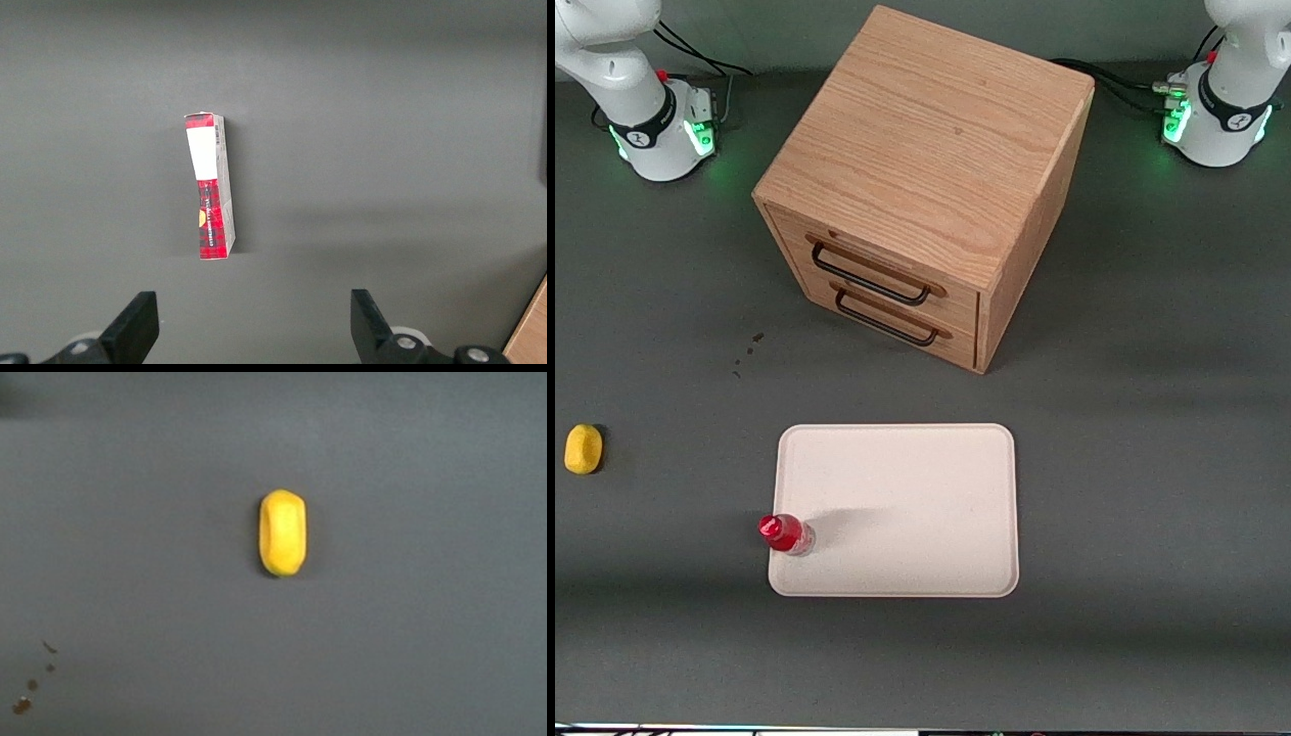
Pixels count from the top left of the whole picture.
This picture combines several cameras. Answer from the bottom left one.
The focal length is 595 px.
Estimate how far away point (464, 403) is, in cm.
57.9
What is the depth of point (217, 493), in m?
0.595
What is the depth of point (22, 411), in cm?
58.0
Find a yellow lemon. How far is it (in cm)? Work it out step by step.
Location: (283, 532)
Opposite edges: (282, 489), (282, 577)
Span in the image = 577 - 489 = 88 px
True span ≈ 8.4 cm
Depth = focal length · true span / span in the image = 595 · 8.4 / 88 = 56.8 cm
